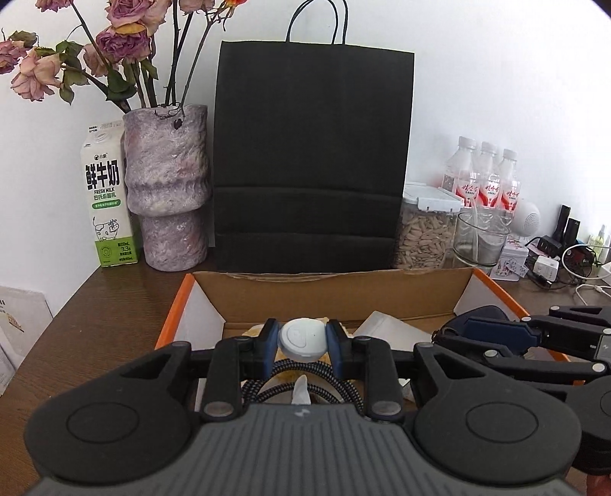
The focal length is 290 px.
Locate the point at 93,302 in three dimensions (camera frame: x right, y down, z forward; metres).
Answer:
(-0.291, 0.065, 0.313)

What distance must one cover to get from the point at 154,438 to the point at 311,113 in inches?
13.88

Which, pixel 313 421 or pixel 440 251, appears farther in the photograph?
pixel 440 251

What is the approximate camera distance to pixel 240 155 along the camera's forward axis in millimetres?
339

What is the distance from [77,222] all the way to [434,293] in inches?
25.50

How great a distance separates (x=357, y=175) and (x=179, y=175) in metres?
0.23

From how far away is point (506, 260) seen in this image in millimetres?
403

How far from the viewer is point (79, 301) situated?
12.12 inches

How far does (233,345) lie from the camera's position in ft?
0.30

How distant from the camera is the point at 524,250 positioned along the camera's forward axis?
39.5cm

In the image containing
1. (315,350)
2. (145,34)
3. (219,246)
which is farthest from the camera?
(219,246)

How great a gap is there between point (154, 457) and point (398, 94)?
0.39 meters

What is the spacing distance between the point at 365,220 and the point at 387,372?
0.32 meters

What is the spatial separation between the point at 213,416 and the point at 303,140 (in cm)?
33.4

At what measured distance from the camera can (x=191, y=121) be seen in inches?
12.62

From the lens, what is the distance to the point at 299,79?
0.30 m

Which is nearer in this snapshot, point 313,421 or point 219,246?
point 313,421

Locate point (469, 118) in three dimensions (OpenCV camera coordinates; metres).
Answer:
(0.310, -0.257, 0.424)

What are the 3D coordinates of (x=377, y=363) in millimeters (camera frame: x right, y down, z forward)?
(23, 33, 82)

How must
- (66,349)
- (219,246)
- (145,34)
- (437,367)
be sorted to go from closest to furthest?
(437,367)
(145,34)
(66,349)
(219,246)

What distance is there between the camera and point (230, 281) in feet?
0.90

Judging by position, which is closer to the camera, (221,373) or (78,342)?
(221,373)

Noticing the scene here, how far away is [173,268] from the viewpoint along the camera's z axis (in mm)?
398
